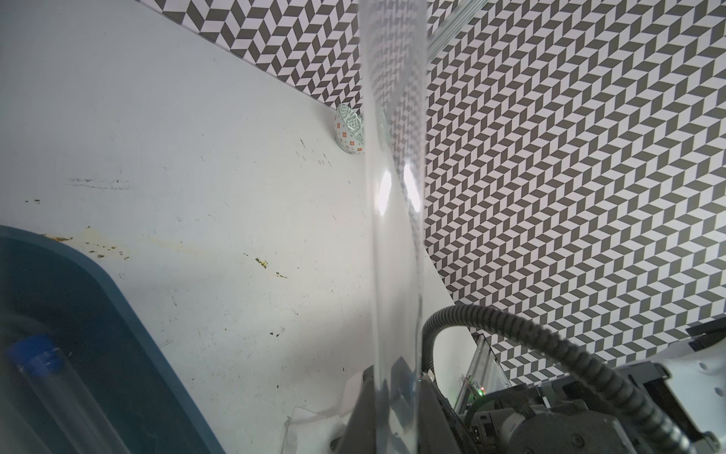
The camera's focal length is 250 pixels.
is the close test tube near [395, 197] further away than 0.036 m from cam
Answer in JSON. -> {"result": true}
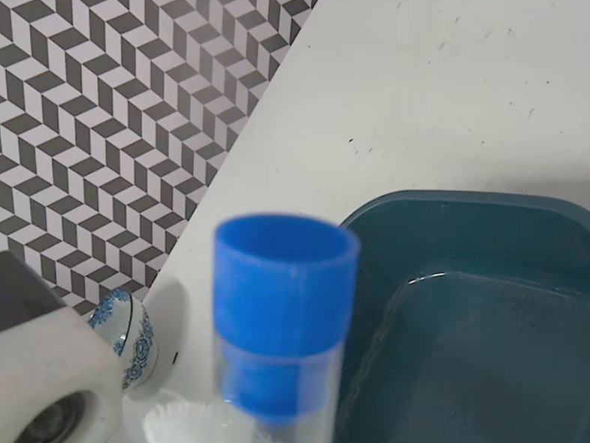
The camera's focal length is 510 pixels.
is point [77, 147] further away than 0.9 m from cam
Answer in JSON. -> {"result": false}
